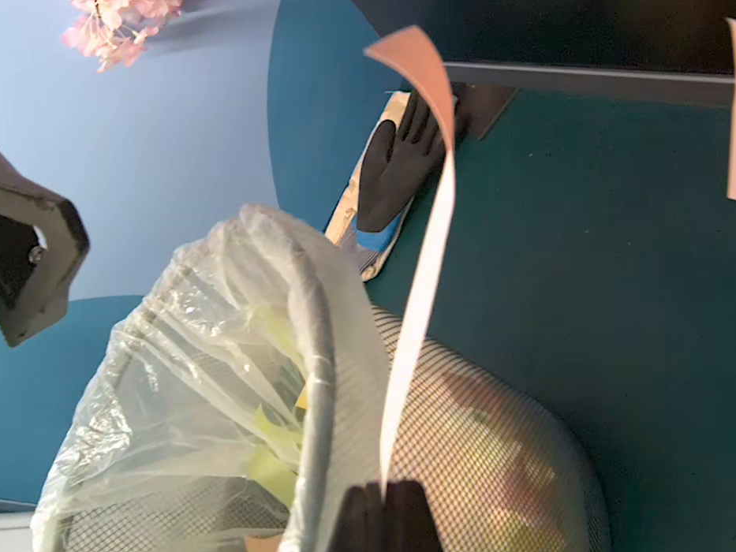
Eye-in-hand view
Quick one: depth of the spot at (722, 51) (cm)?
About 18.6 cm
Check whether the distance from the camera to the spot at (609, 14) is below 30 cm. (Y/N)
Y
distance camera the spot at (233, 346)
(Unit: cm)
About 36.2 cm
